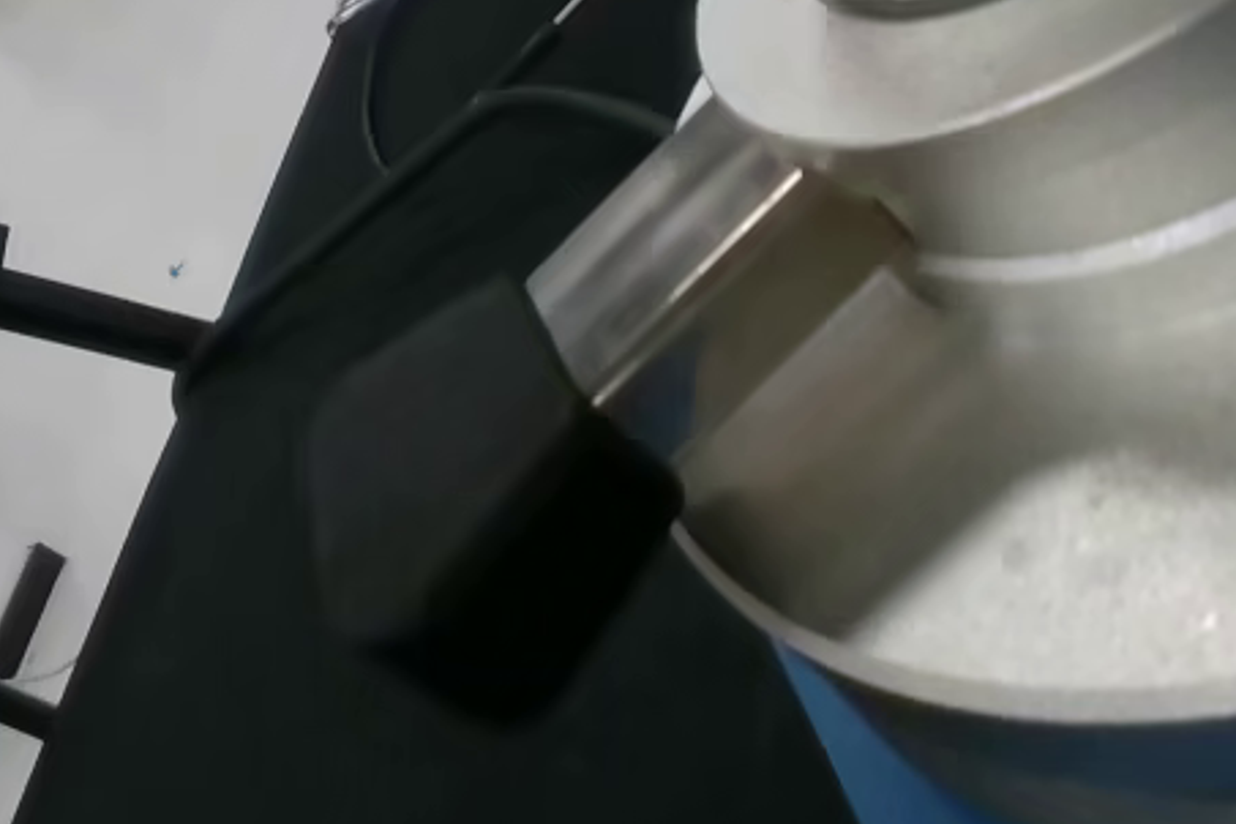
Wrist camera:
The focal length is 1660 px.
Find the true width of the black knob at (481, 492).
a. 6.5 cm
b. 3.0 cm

b.

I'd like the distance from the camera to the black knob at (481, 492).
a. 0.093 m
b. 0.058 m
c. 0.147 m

c.

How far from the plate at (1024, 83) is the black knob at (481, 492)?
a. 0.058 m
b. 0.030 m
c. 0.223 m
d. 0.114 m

a.

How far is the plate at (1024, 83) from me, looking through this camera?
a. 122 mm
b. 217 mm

a.

